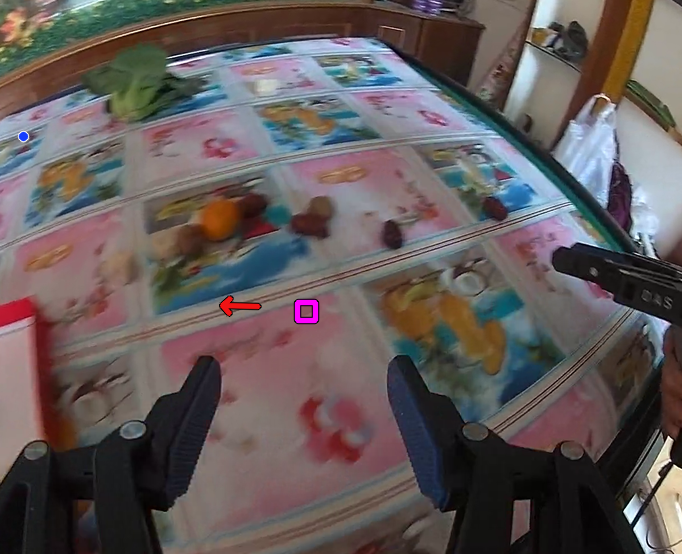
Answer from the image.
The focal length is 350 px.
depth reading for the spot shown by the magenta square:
9.2 inches
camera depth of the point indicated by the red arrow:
8.9 inches
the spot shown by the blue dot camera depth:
13.3 inches
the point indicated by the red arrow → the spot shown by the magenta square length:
2.3 inches
